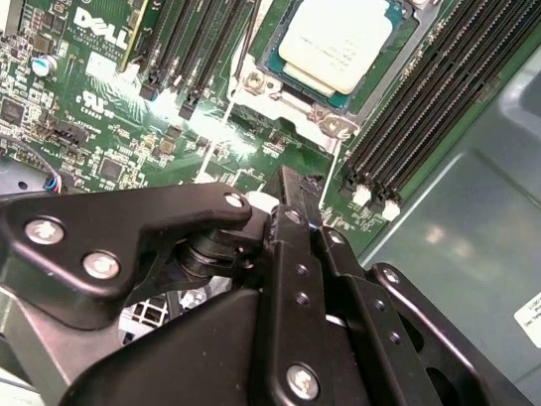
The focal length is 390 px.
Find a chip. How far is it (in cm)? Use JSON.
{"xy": [12, 112], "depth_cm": 21.0}
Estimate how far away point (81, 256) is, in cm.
6.8
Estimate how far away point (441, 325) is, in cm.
10.7
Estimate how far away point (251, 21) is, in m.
0.185
